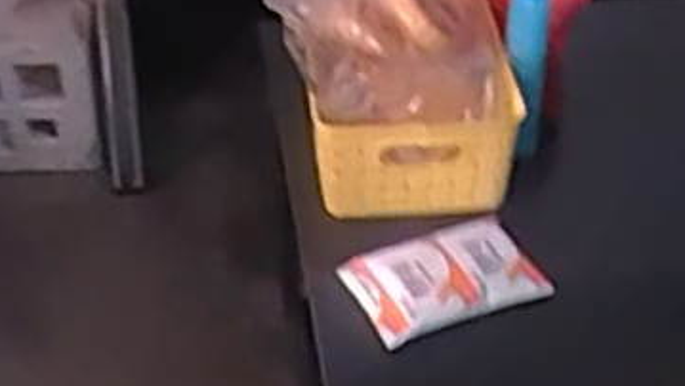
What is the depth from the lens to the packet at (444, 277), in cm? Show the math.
Edges: (336, 270), (554, 292)
Real size parallel to the image plane ~ 18.9 cm
Size in the image = sqrt((554 - 336)**2 + (292 - 270)**2) = 219 px
Focal length ~ 1200 px
Depth = focal length * real size / size in the image = 1200 * 18.9 / 219 = 103.6 cm
